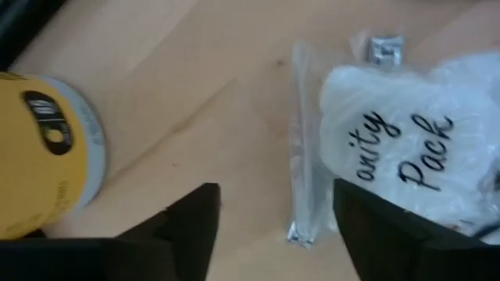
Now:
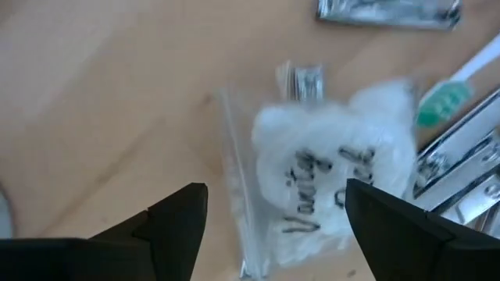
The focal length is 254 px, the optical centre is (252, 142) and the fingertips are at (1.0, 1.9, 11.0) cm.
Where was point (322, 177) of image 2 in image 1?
[388, 141]
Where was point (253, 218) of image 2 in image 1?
[310, 180]
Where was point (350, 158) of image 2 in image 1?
[423, 125]
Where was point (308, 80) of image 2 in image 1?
[385, 50]
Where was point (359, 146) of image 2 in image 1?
[435, 113]
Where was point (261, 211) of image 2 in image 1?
[318, 174]
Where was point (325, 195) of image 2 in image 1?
[388, 163]
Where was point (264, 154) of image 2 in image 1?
[329, 112]
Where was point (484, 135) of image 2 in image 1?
out of view
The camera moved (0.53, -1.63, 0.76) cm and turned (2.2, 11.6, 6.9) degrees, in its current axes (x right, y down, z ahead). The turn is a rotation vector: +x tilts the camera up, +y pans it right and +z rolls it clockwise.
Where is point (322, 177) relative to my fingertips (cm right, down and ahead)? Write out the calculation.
In image 1: (388, 141)
Lens distortion: small
Corrected for the turn = (388, 141) rotated by (-2.2, -11.6, -6.9) degrees = (327, 138)
Parallax in y = 138 - 177 = -39 px
Pixels from centre = 138 - 142 = -4 px
Depth = (focal length * move down - pixels from centre * move ahead) / parallax = (254 * (-1.63) - (-4) * 0.76) / (-39) = (-414.02 - (-3.04)) / (-39) = -410.98 / (-39) = 10.5 cm
Right of the camera = (x - centre x) * depth / focal length = (322 - 252) * 10.5 / 254 = 2.9 cm
Down from the camera = (y - centre y) * depth / focal length = (177 - 142) * 10.5 / 254 = 1.4 cm
Offset = (right, down, depth) - fingertips = (2.9, 1.4, 10.5) - (1.0, 1.9, 11.0) = (1.9, -0.5, -0.5) cm
If I closed now, would that point be between the fingertips? yes
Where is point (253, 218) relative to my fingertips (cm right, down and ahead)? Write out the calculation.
In image 1: (310, 180)
Lens distortion: small
Corrected for the turn = (310, 180) rotated by (-2.2, -11.6, -6.9) degrees = (263, 185)
Parallax in y = 185 - 218 = -33 px
Pixels from centre = 185 - 142 = 43 px
Depth = (focal length * move down - pixels from centre * move ahead) / parallax = (254 * (-1.63) - 43 * 0.76) / (-33) = (-414.02 - 32.68) / (-33) = -446.7 / (-33) = 13.5 cm
Right of the camera = (x - centre x) * depth / focal length = (253 - 252) * 13.5 / 254 = 0.1 cm
Down from the camera = (y - centre y) * depth / focal length = (218 - 142) * 13.5 / 254 = 4.0 cm
Offset = (right, down, depth) - fingertips = (0.1, 4.0, 13.5) - (1.0, 1.9, 11.0) = (-0.9, 2.1, 2.5) cm
If I closed now, would that point be between the fingertips? no
